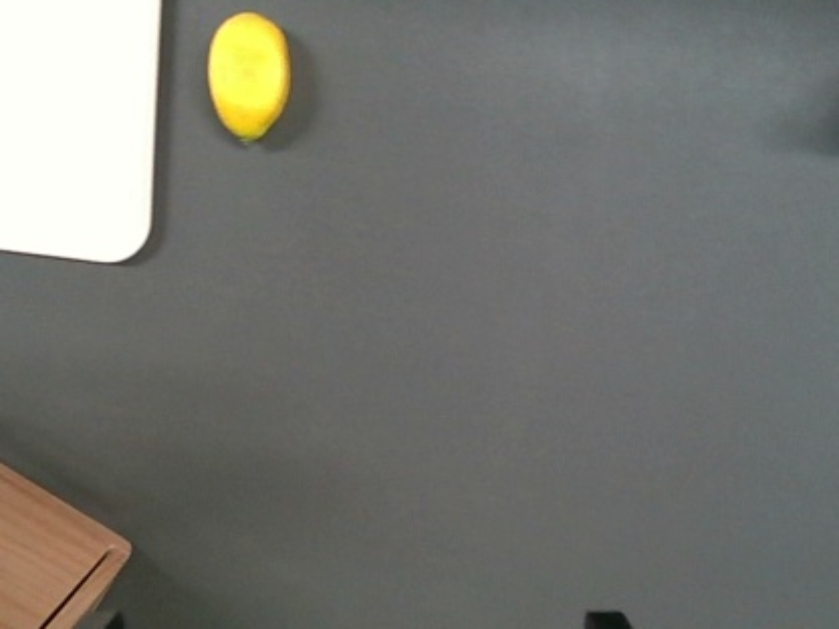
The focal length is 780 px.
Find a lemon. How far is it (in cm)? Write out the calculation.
Pixel: (251, 47)
Edges: (249, 13), (249, 140)
Size in pixels = 140 - 13 = 127 px
Physical size ≈ 8.5 cm
Distance from the camera = focal length · physical size / size in pixels = 780 · 8.5 / 127 = 52.2 cm
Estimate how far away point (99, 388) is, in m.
0.636
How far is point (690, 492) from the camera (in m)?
0.645
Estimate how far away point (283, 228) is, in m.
0.602
